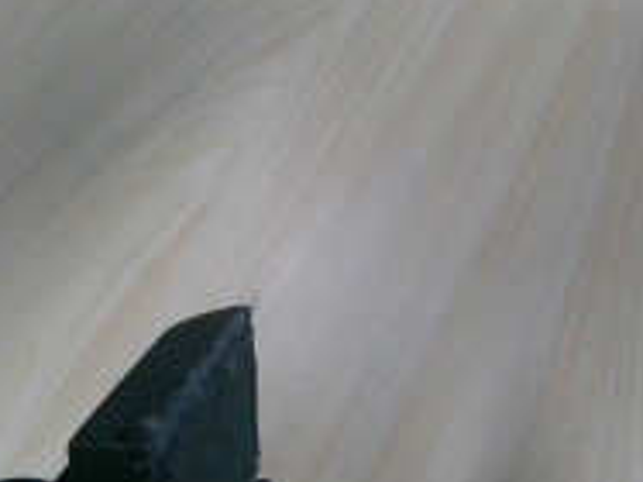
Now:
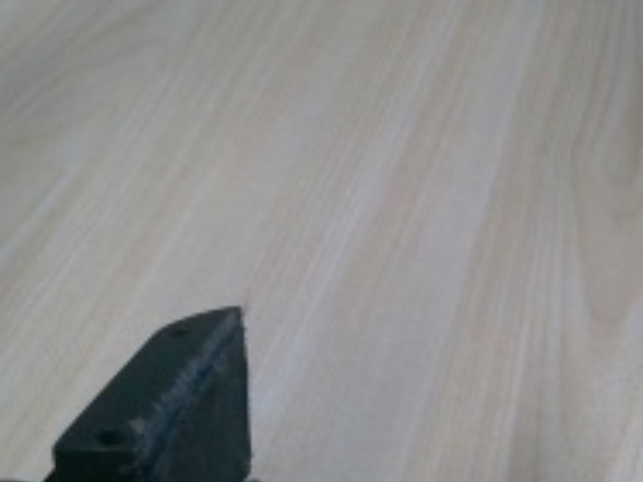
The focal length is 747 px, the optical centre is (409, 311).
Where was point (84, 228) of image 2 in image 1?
[212, 245]
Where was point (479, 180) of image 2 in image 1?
[572, 232]
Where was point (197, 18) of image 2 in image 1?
[314, 63]
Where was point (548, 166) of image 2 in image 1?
[635, 225]
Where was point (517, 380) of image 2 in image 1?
[604, 417]
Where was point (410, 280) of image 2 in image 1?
[508, 318]
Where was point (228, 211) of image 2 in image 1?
[342, 241]
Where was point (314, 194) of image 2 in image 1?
[421, 232]
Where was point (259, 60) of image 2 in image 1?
[371, 105]
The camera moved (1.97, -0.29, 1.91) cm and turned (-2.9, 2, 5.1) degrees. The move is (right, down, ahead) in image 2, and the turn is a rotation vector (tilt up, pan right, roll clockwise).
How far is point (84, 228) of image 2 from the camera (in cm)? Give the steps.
Same point in image 1: (212, 245)
Lens distortion: small
With the camera's turn undone = (212, 245) rotated by (2.9, -2, -5.1) degrees = (176, 225)
Disparity in x = 176 − 84 = 92 px
Pixels from centre = 176 − 409 = -233 px
Depth = (focal length × move right − pixels from centre × move ahead) ÷ disparity = (747 × 1.97 − (-233) × 1.91) ÷ 92 = (1471.59 − (-445.03)) ÷ 92 = 1916.62 ÷ 92 = 20.8 cm
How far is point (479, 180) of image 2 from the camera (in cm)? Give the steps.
Same point in image 1: (572, 232)
Lens distortion: small
With the camera's turn undone = (572, 232) rotated by (2.9, -2, -5.1) degrees = (537, 181)
Disparity in x = 537 − 479 = 58 px
Pixels from centre = 537 − 409 = 128 px
Depth = (focal length × move right − pixels from centre × move ahead) ÷ disparity = (747 × 1.97 − 128 × 1.91) ÷ 58 = (1471.59 − 244.48) ÷ 58 = 1227.11 ÷ 58 = 21.2 cm
